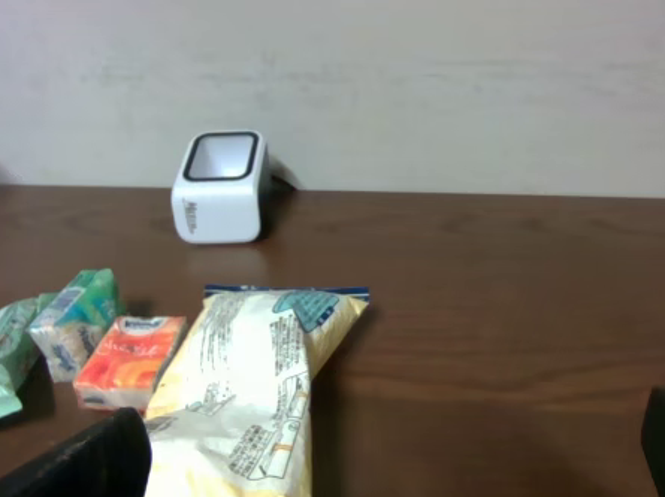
**Question:** Judging by the image, how wide do you think the teal packet at (70, 326) is?
**Answer:** The teal packet at (70, 326): about 0.04 m.

**Question:** How long is it, the teal packet at (70, 326)?
**Answer:** 0.08 m, roughly.

**Question:** which is nearer, the teal packet at (70, 326) or the chip bag at (227, 412)
**Answer:** Should be the chip bag.

**Question:** So how far away from us is the orange packet at (138, 345) in this picture?
**Answer:** Close to 0.33 m.

